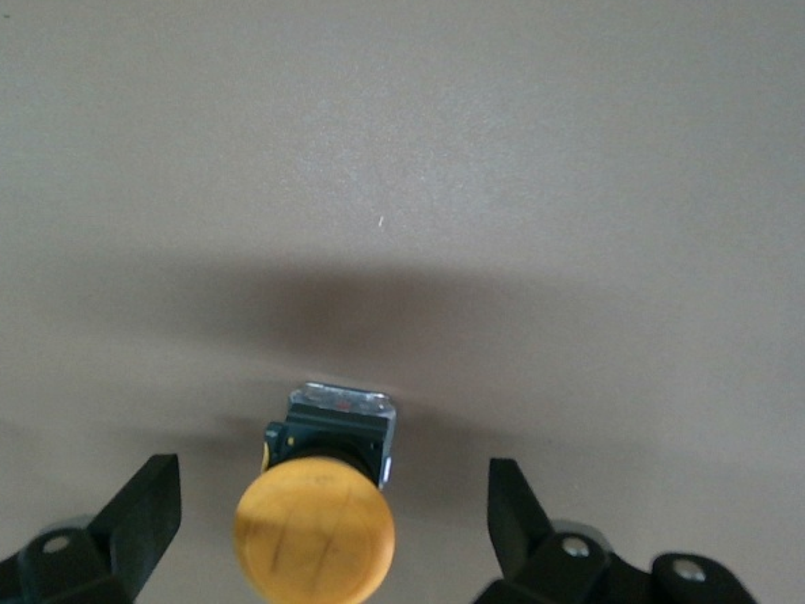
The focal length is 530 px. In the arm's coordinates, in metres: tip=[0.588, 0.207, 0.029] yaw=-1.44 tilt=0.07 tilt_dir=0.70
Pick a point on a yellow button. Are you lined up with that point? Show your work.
Yellow button: pixel (315, 532)
Where the gripper would land: (339, 471)
Gap right in the picture ≈ -0.002 m
Gap up in the picture ≈ 0.003 m
Picture right, in the arm's axes = (cos(yaw), sin(yaw)) = (cos(-1.44), sin(-1.44)) = (0.130, -0.991)
Picture up, in the arm's axes = (-sin(yaw), cos(yaw)) = (0.991, 0.130)
Move = gap right × picture right + gap up × picture up = -0.002 × (0.130, -0.991) + 0.003 × (0.991, 0.130) = (0.003, 0.002) m
Goal = tip + move = (0.588, 0.207) + (0.003, 0.002) = (0.591, 0.209) m
Length of the move = √(0.003² + 0.002²) = 0.004 m
Lined up (within 0.02 m)? 0.004 < 0.02, so yes
